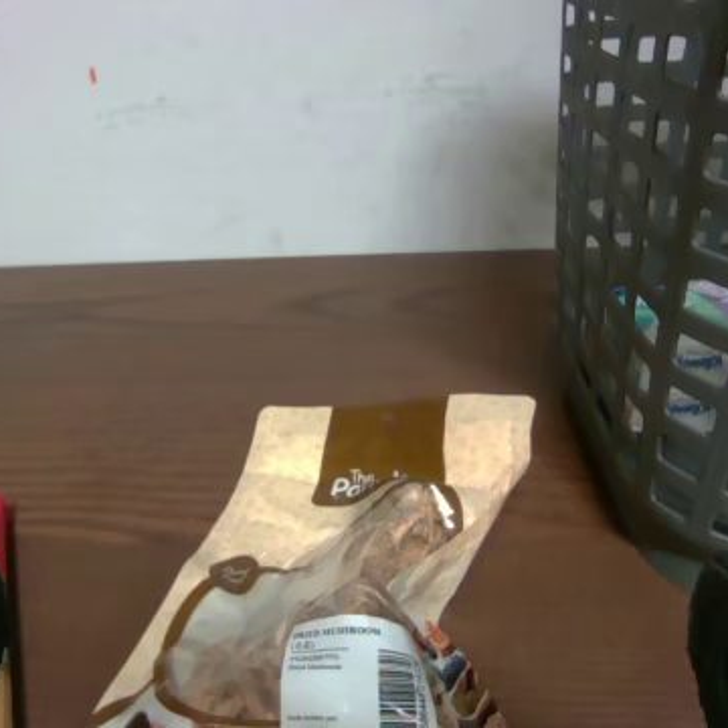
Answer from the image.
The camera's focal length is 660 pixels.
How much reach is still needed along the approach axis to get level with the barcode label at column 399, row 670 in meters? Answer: 0.073
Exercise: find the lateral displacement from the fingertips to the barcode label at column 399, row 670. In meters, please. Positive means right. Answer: 0.027
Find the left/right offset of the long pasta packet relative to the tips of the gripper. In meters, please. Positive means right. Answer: -0.006
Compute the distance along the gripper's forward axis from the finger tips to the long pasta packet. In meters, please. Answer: 0.088
